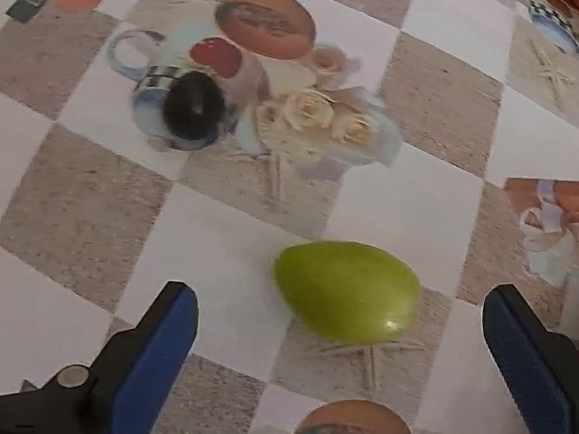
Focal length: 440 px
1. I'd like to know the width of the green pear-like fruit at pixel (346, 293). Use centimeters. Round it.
around 5 cm
